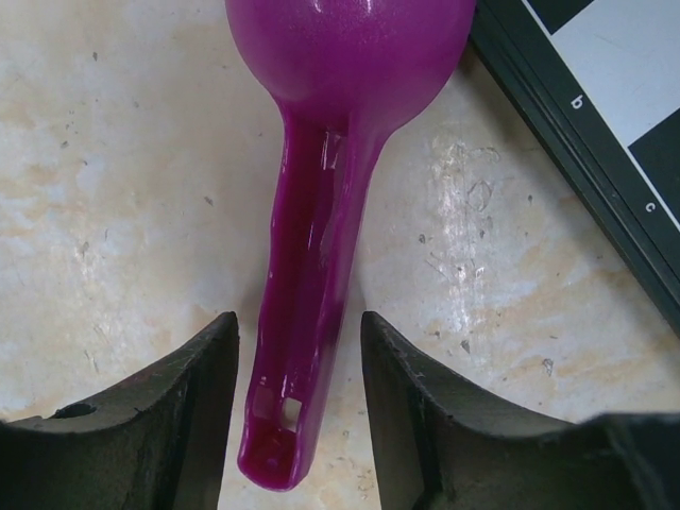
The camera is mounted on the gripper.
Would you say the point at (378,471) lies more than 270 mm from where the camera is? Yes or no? No
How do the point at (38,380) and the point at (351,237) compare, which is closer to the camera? The point at (351,237)
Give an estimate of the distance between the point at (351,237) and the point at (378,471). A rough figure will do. 61 mm
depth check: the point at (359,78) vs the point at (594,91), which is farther The point at (594,91)
